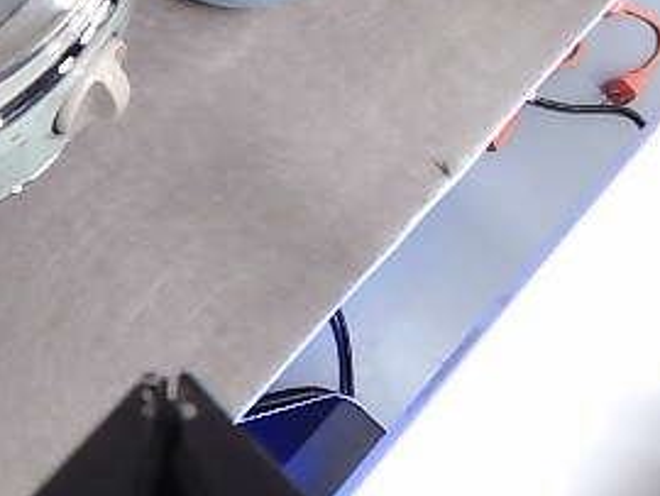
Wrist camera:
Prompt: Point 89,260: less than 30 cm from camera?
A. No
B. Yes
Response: A.

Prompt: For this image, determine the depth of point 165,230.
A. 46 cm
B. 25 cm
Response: A.

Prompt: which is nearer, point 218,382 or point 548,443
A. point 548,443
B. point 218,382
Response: B.

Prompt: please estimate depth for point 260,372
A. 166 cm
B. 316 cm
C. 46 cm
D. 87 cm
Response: C.

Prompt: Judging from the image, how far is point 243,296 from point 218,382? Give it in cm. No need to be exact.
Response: 4 cm.

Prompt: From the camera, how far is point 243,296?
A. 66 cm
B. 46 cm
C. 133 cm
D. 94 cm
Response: B.

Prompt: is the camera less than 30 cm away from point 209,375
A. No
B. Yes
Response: A.

